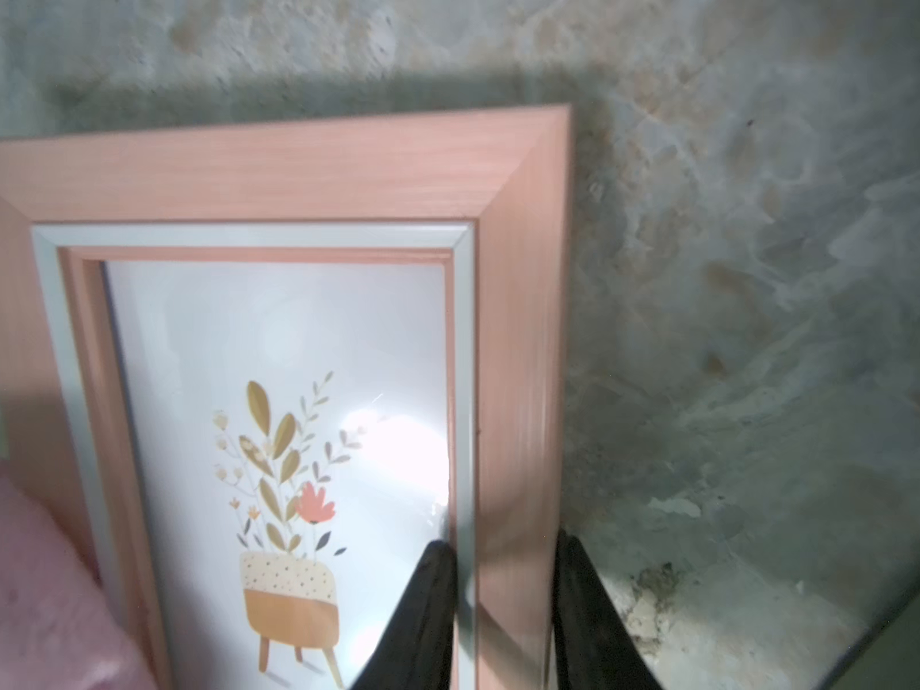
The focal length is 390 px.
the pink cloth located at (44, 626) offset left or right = 11 cm left
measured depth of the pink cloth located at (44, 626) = 10 cm
